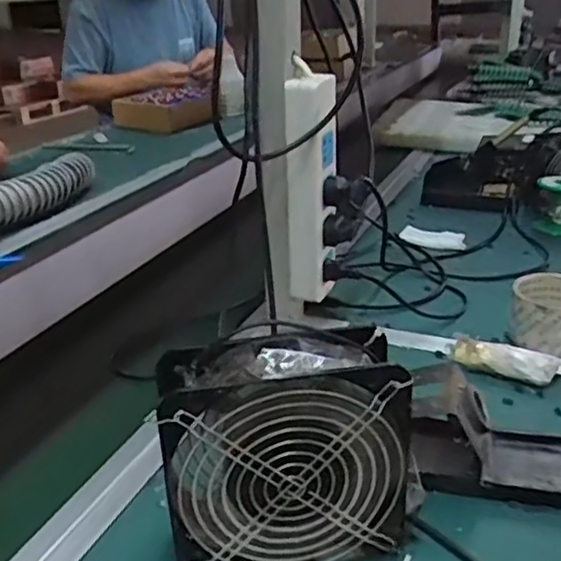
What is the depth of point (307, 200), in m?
0.637
